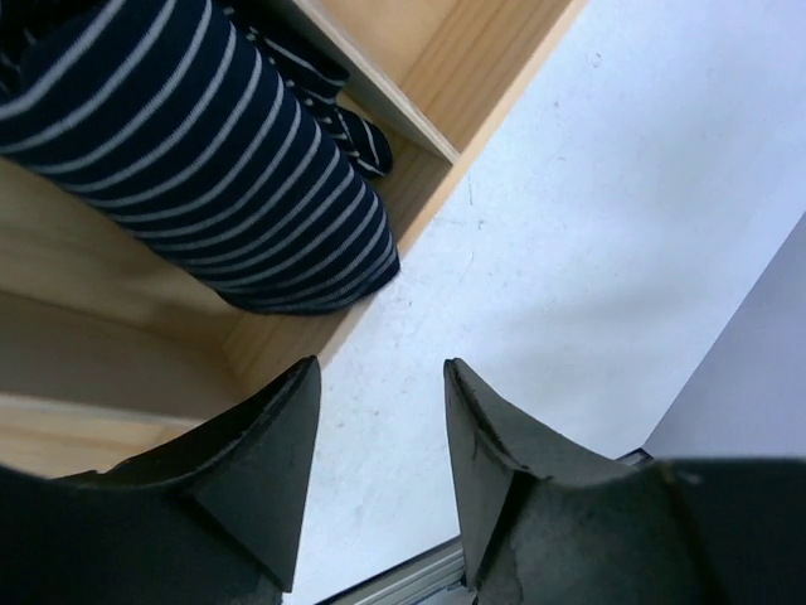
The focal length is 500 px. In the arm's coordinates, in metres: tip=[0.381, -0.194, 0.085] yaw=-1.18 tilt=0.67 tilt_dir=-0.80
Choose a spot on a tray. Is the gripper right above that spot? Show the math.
Tray: pixel (435, 76)
Where the gripper would land: (346, 326)
Offset right in the picture ≈ 0.057 m
Offset up in the picture ≈ 0.064 m
Picture right, in the arm's axes = (cos(yaw), sin(yaw)) = (cos(-1.18), sin(-1.18)) = (0.381, -0.925)
Picture up, in the arm's axes = (-sin(yaw), cos(yaw)) = (0.925, 0.381)
Move = offset right * picture right + offset up * picture up = 0.057 * (0.381, -0.925) + 0.064 * (0.925, 0.381) = (0.081, -0.028) m
Target = tip + move = (0.381, -0.194) + (0.081, -0.028) = (0.462, -0.222) m
Length of the move = sqrt(0.081^2 + (-0.028)^2) = 0.086 m
Lined up (within 0.02 m)? 0.086 >= 0.02, so no
